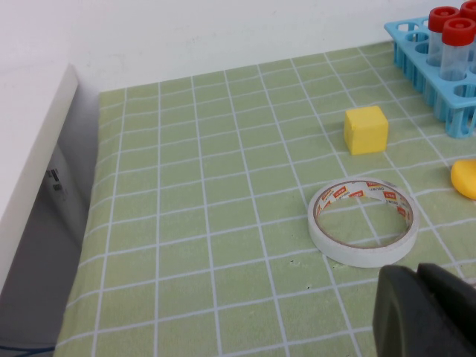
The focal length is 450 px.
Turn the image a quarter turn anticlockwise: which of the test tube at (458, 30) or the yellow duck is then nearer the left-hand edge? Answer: the test tube
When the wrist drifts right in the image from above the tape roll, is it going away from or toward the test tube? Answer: toward
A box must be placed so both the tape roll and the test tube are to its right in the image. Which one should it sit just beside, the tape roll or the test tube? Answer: the tape roll
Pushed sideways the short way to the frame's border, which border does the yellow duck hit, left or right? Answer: right
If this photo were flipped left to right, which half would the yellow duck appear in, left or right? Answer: left
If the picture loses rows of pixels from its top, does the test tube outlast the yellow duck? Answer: no
